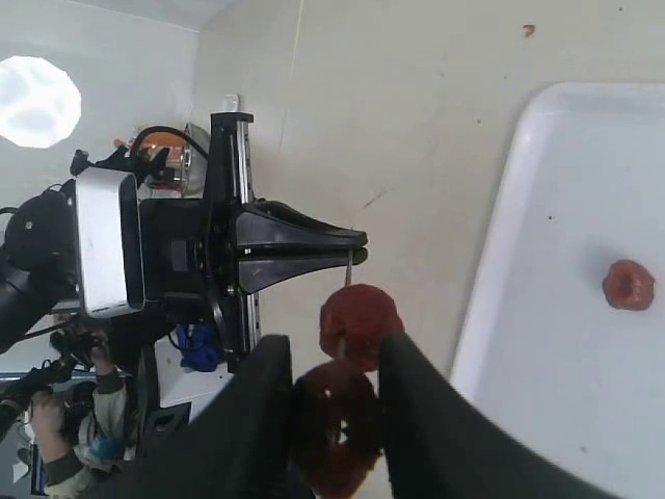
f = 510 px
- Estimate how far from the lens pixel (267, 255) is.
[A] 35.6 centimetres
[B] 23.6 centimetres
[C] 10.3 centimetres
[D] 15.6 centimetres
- [B] 23.6 centimetres
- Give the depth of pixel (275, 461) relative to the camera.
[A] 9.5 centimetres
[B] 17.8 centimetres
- [A] 9.5 centimetres
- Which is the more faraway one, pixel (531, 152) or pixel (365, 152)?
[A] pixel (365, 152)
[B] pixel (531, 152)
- [A] pixel (365, 152)
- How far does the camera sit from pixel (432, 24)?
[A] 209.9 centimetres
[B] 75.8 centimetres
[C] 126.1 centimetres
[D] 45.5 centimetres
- [D] 45.5 centimetres
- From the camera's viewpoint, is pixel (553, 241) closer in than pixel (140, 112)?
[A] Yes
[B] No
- [A] Yes
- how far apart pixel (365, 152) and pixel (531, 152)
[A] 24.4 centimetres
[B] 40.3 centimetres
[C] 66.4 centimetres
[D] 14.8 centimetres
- [A] 24.4 centimetres
